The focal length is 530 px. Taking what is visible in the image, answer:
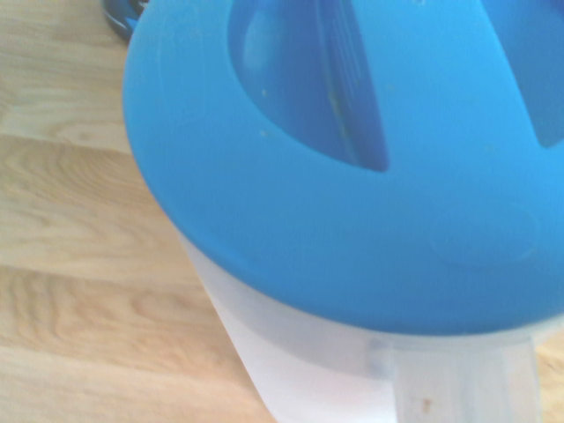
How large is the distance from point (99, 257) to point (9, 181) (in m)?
0.089

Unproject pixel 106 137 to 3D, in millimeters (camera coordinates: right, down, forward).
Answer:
(-129, -51, 392)

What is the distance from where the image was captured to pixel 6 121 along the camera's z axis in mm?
396

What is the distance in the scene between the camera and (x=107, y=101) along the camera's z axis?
407mm

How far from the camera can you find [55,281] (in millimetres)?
339

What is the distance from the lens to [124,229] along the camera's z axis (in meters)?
0.358

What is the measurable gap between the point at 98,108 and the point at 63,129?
2.9cm

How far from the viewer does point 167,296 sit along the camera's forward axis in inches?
13.26

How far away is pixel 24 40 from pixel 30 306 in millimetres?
227

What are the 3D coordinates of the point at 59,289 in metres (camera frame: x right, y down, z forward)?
(-0.140, 0.052, 0.337)

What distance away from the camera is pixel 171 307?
0.334 m

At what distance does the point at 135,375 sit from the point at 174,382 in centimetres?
2.4

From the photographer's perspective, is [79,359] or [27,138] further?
[27,138]

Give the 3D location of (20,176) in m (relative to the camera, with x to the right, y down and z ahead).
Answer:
(-0.182, -0.021, 0.374)

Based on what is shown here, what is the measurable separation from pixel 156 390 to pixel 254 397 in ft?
0.186

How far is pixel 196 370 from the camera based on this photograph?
31.7 centimetres

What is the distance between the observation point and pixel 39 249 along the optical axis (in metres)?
0.349

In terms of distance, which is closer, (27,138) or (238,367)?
(238,367)

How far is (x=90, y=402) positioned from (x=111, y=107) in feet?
0.694

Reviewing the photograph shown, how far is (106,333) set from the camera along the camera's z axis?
325 mm
